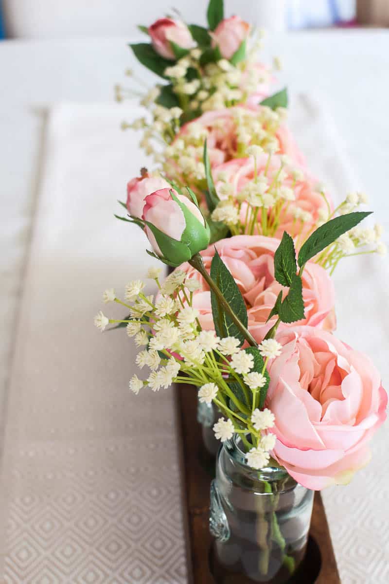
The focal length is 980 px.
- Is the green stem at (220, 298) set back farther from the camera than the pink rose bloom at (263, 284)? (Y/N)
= N
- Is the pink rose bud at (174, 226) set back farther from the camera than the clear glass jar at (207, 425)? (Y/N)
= N
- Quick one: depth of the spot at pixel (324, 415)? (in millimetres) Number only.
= 535
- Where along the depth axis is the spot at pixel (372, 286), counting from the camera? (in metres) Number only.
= 0.938
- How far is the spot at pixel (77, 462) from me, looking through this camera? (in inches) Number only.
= 30.2
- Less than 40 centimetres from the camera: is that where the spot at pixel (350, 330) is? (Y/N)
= N
